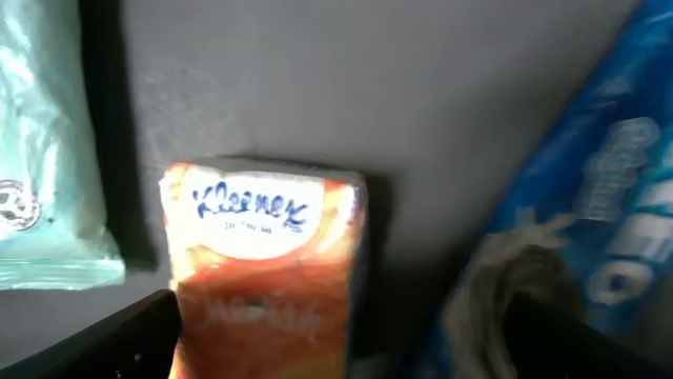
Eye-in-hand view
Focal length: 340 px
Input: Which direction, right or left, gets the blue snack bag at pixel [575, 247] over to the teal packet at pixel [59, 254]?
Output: left
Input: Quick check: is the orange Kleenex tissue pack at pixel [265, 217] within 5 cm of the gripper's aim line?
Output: yes
